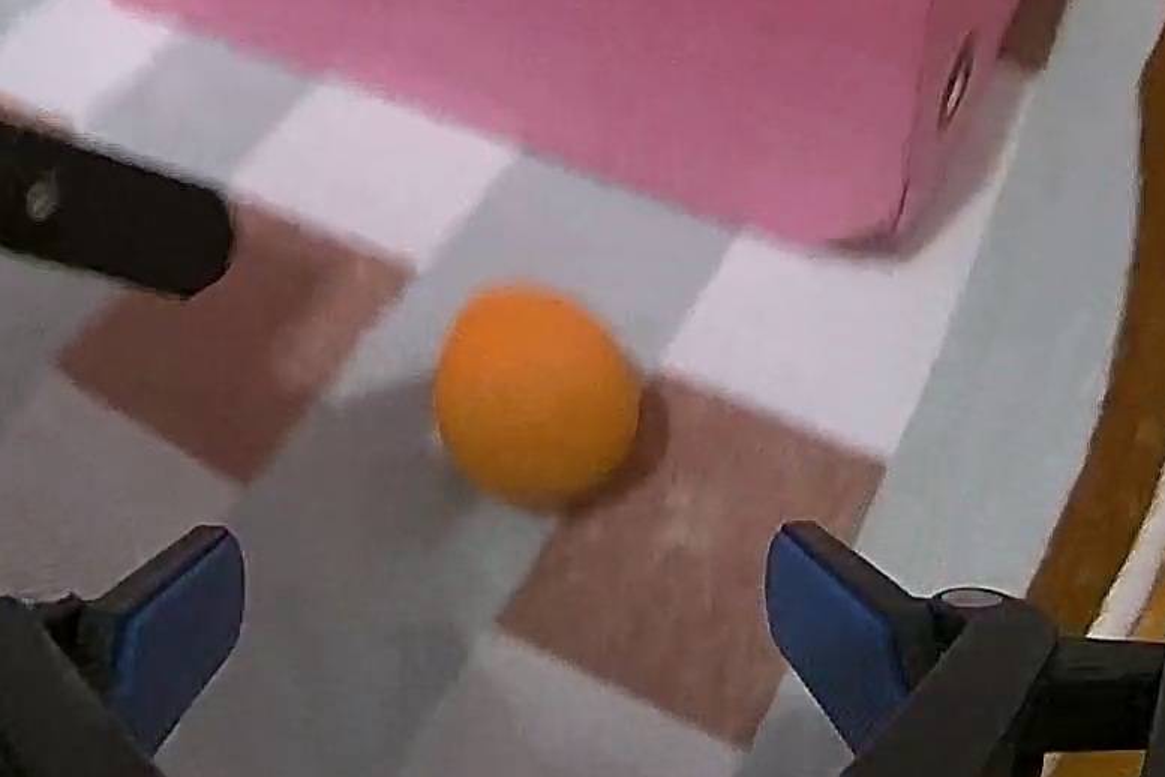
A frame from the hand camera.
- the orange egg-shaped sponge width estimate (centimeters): 4.0
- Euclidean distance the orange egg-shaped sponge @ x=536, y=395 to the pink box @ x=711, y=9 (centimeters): 8.4
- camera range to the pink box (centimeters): 21.6
